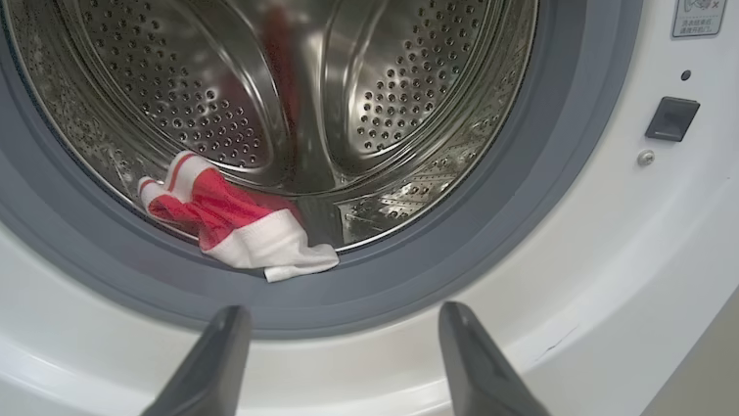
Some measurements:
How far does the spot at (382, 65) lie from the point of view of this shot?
546 mm or so.
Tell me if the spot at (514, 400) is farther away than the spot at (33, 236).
no
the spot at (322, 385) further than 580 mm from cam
no
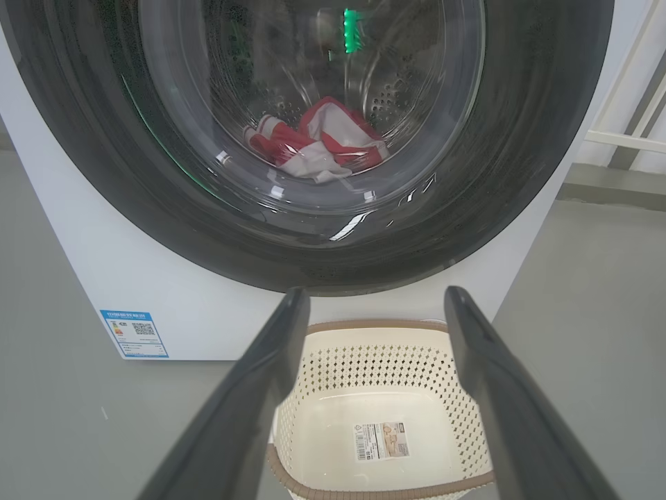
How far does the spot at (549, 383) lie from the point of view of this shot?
578 mm or so.
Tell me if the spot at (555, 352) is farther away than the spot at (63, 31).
yes
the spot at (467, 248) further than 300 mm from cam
yes
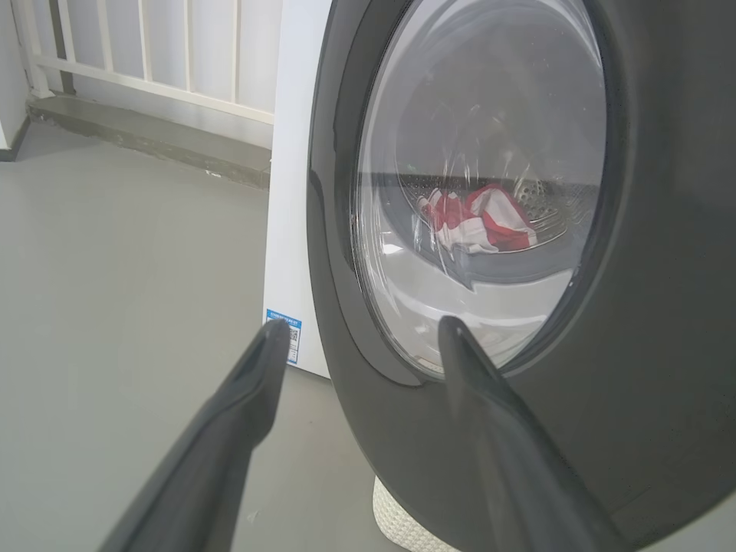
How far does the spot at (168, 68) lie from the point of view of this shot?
1168 mm or so.
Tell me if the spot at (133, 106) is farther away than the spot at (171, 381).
yes
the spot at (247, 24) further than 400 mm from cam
yes
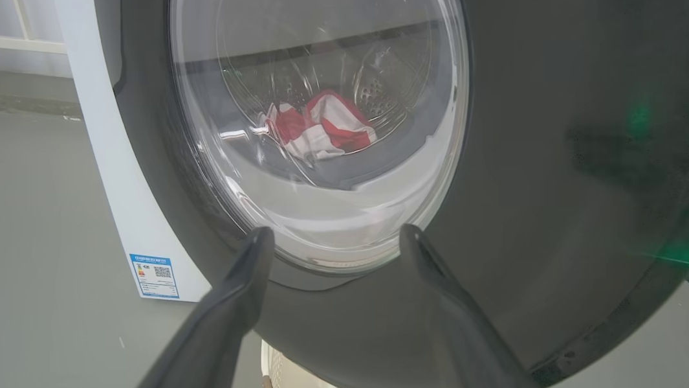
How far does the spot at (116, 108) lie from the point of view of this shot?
372 mm or so.
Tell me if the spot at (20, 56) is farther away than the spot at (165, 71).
yes
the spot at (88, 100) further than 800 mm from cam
no
